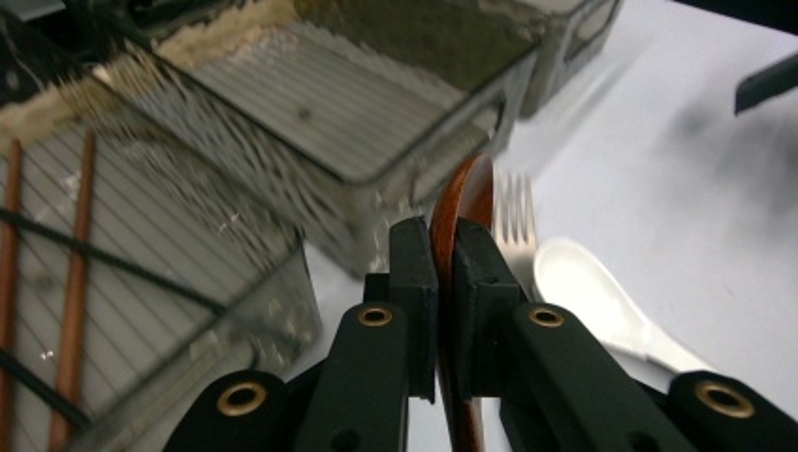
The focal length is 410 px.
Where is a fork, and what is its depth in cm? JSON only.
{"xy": [514, 208], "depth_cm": 25.1}
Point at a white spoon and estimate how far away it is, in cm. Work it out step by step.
Location: (576, 285)
Opposite edges: (539, 250), (662, 366)
Apparent size = √((662 − 539)² + (366 − 250)²) = 169 px
Physical size ≈ 7.8 cm
Distance = focal length × physical size ÷ apparent size = 410 × 7.8 ÷ 169 = 18.9 cm
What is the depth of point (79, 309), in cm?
19.7
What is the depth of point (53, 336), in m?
0.191
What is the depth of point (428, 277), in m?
0.079
